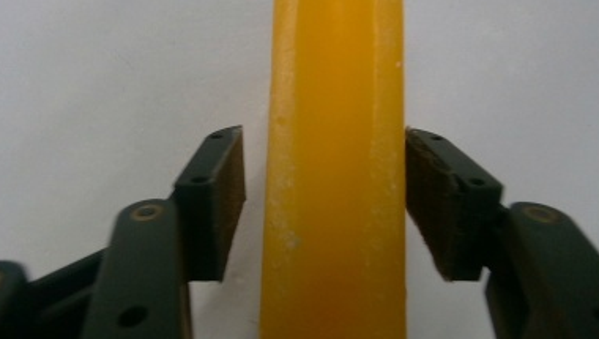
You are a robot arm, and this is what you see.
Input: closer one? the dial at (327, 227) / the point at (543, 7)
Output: There isn't a dial in this view.
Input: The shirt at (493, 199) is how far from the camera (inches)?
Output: I can't tell, because I don't see any shirt.
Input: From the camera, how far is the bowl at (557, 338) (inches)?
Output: The camera can't see the bowl from here.
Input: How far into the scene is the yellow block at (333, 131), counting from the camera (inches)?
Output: The camera is 3.2 inches from the yellow block at (333, 131).
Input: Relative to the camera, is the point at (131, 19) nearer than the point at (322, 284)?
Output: No
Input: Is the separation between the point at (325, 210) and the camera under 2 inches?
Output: No
